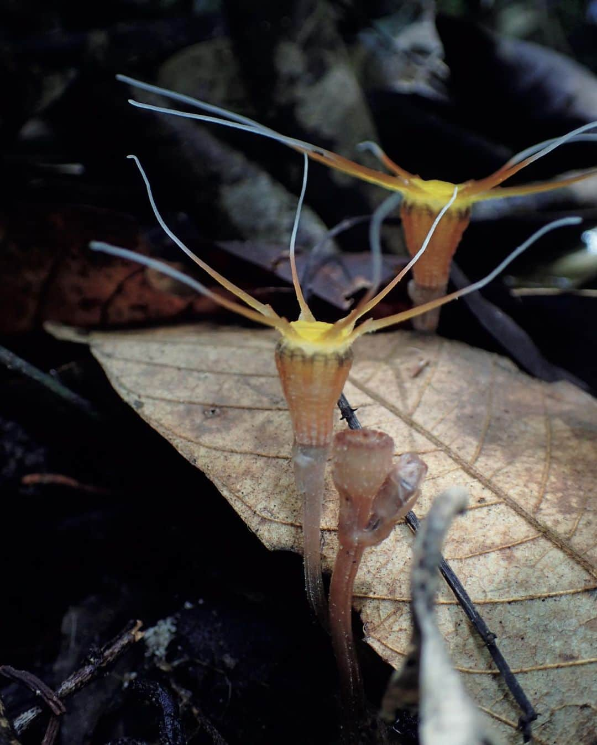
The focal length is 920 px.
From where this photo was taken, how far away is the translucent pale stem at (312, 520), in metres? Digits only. 0.093
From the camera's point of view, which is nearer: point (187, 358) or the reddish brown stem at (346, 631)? reddish brown stem at (346, 631)
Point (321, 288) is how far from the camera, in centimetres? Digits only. 13.6
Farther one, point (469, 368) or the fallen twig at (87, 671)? point (469, 368)
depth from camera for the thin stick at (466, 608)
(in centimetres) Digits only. 9.3
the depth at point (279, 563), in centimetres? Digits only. 11.3
